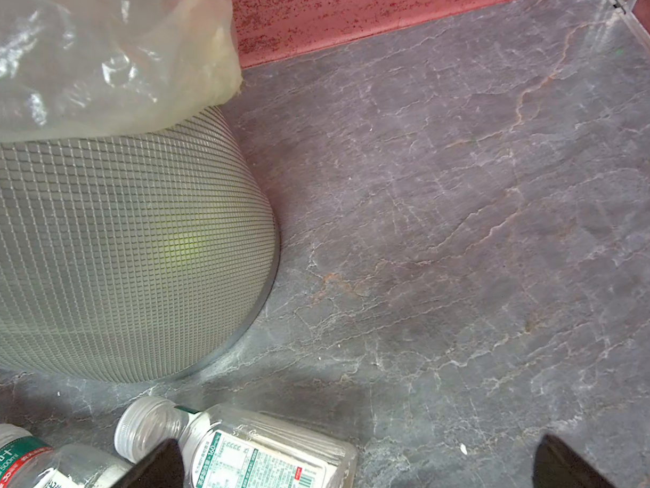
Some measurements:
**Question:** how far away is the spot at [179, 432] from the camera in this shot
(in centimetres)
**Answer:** about 24.9 cm

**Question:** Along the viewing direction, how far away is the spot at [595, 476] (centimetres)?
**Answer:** about 7.0 cm

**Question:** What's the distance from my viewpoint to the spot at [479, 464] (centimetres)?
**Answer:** about 23.2 cm

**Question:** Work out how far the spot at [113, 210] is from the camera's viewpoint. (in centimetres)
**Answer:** about 17.2 cm

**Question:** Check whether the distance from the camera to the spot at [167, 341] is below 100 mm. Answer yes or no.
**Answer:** no

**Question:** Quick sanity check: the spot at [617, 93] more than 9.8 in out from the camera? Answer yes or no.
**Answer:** yes

